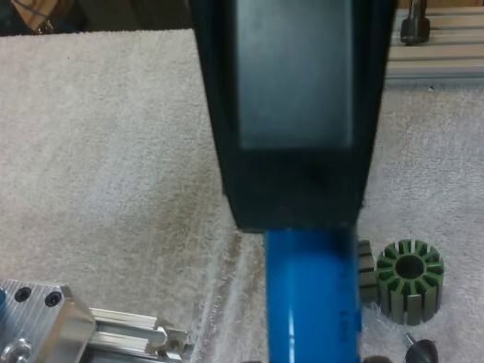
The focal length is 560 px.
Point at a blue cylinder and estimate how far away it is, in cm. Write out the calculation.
Position in the image: (311, 331)
Edges: (268, 336), (358, 334)
Apparent size = √((358 - 268)² + (336 - 334)²) = 90 px
Physical size ≈ 1.8 cm
Depth = focal length × physical size / apparent size = 560 × 1.8 / 90 = 11.2 cm
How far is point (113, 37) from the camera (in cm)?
58.7
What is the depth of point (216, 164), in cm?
46.1
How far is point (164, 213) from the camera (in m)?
0.440
